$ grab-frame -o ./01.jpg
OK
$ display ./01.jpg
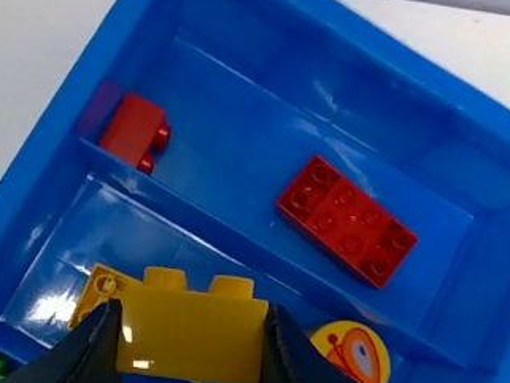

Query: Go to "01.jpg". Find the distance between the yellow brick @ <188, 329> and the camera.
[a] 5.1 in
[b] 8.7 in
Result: [a]
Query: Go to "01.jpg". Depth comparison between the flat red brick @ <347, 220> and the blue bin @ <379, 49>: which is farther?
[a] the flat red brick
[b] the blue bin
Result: [a]
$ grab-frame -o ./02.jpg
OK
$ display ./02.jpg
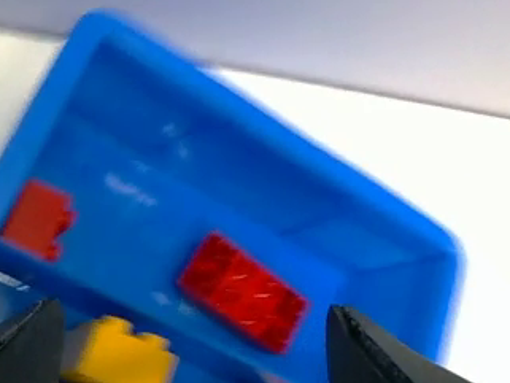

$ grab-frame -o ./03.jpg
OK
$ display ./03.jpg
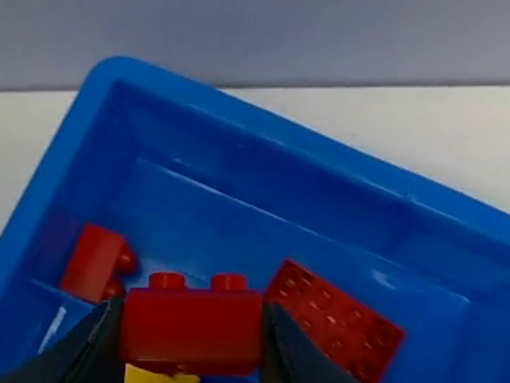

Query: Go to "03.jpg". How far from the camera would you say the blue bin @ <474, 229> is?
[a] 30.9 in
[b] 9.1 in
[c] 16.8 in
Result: [b]
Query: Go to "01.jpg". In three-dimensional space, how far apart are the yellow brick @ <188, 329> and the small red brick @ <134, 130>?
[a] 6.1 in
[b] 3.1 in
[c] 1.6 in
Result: [a]
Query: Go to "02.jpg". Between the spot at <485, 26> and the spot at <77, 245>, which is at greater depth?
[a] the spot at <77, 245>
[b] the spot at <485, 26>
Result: [b]
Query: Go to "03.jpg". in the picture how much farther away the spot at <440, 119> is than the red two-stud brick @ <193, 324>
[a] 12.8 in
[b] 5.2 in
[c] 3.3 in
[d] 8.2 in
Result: [d]
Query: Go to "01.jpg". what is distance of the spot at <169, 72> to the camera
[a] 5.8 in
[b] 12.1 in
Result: [b]
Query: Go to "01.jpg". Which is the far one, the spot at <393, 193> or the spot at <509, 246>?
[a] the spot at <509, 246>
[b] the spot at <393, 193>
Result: [b]
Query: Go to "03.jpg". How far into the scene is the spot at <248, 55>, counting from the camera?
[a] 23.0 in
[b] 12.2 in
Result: [b]
